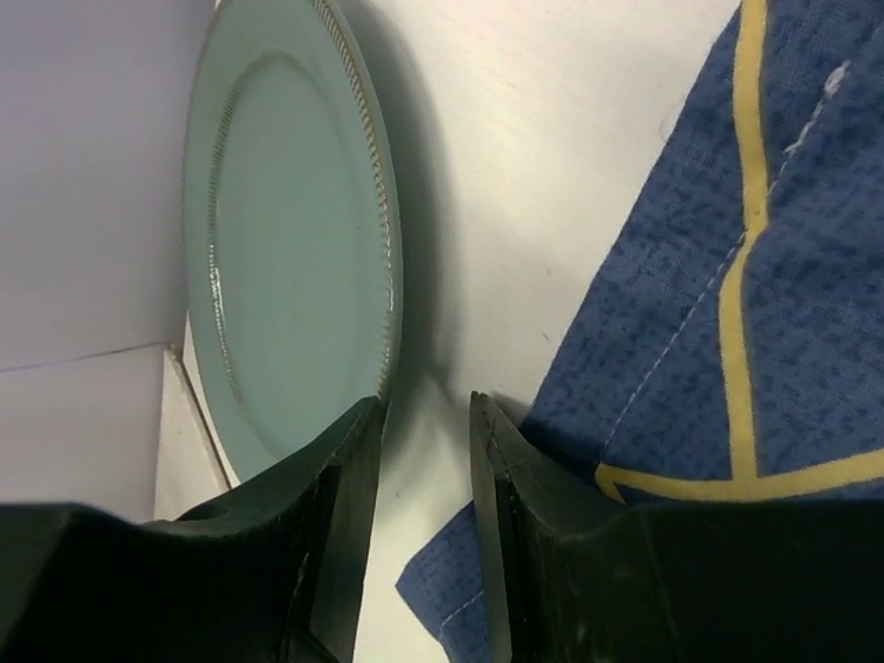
[request] If someone blew on the cloth at pixel 716,373 from the side facing away from the middle of the photo, which way would it drift in the image, right or left?
[reply] left
[request] To move the plate at pixel 293,241 closer to the middle of the picture, which way would it have to go, left or right?
[reply] right
